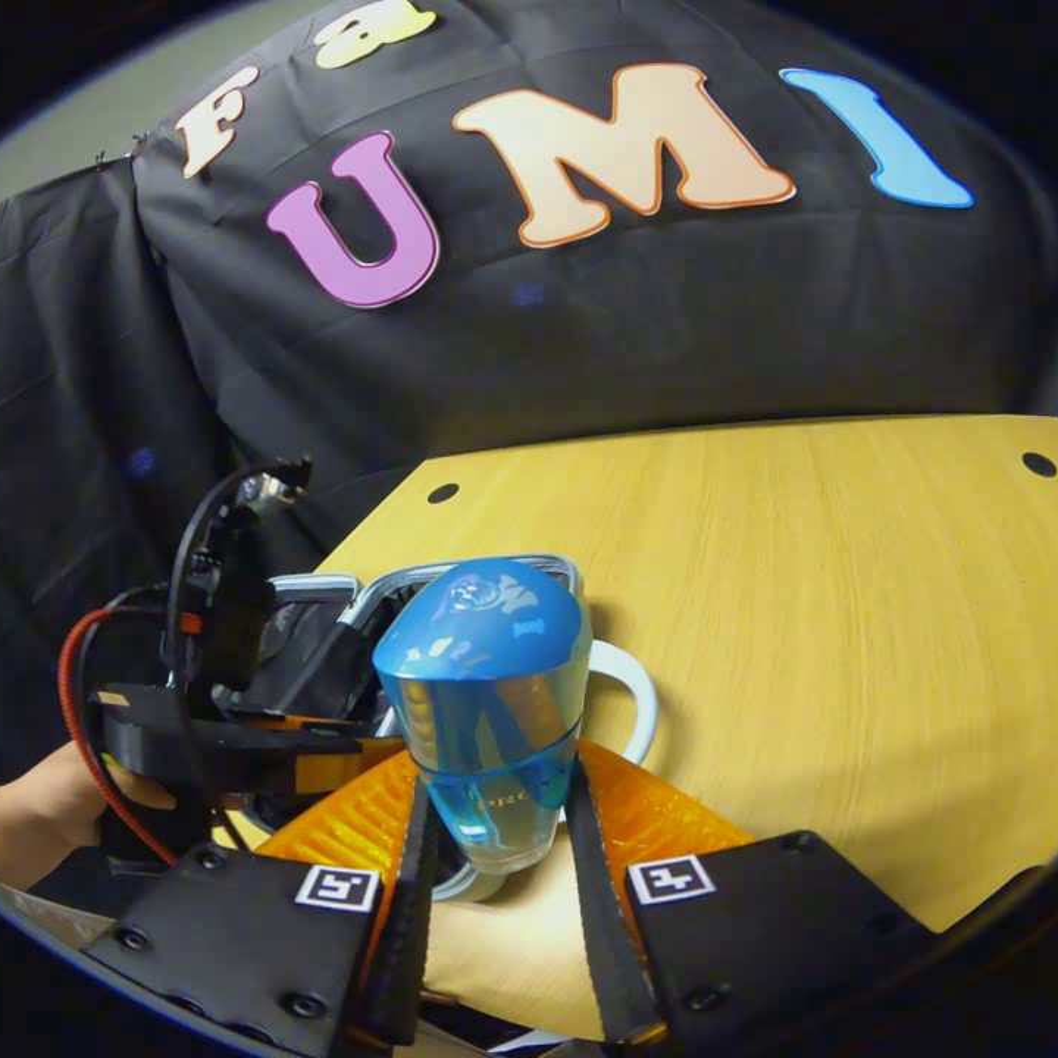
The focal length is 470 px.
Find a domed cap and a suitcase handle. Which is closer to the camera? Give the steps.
Domed cap: at (482, 623), depth: about 8.3 cm
Suitcase handle: at (637, 691), depth: about 29.3 cm
Compare the depths: 8.3 < 29.3
Closer to the camera: domed cap
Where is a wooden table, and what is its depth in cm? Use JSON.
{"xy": [805, 588], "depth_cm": 35.9}
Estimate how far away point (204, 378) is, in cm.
84.3
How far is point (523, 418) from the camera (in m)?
0.742
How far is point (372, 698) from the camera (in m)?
0.410
